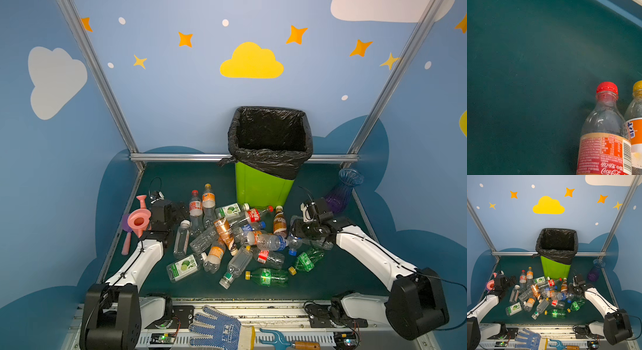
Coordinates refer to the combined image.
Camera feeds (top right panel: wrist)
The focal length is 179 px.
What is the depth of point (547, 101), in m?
0.26
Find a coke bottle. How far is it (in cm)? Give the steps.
Location: (605, 158)
Edge pixels: (578, 158), (631, 158)
Apparent size = 631 - 578 = 53 px
Physical size ~ 5.7 cm
Depth = focal length * physical size / apparent size = 179 * 5.7 / 53 = 19.3 cm
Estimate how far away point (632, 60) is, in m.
0.36
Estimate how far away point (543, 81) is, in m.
0.27
